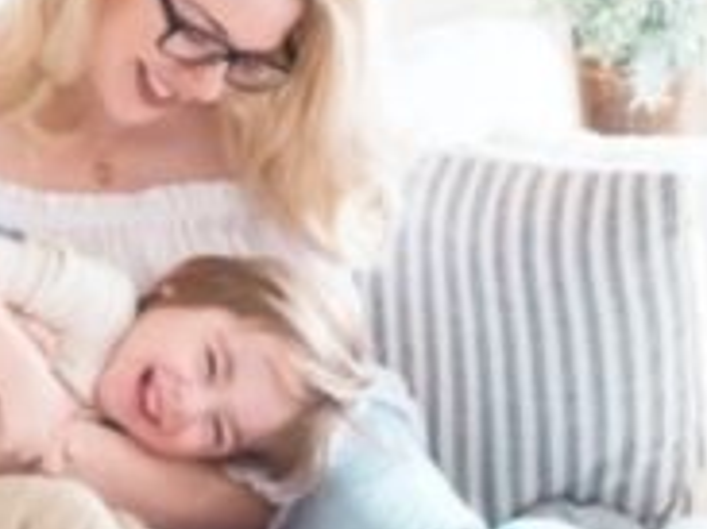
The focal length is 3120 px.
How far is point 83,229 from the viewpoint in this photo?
2.48 metres

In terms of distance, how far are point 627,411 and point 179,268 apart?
448mm

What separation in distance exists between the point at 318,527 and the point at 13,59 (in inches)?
17.8

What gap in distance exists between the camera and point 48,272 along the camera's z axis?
2.36m

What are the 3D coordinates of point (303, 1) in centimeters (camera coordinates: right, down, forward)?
(-4, -21, 246)

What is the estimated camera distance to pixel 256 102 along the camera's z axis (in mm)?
2508

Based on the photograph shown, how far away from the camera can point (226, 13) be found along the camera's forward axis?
2426mm

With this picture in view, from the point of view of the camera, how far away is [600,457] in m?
2.64

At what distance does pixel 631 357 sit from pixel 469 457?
0.52 feet

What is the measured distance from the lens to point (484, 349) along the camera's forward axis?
8.68 feet

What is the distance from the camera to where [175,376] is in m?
2.32

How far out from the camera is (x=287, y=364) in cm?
233

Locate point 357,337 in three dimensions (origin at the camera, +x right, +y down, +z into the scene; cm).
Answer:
(0, 6, 246)

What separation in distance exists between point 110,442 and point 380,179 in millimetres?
386

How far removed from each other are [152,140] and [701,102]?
1.47m

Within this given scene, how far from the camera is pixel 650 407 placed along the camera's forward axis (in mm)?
2643

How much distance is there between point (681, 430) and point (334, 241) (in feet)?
1.14

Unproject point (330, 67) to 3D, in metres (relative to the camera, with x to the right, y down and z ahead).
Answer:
(-0.02, -0.16, 2.48)
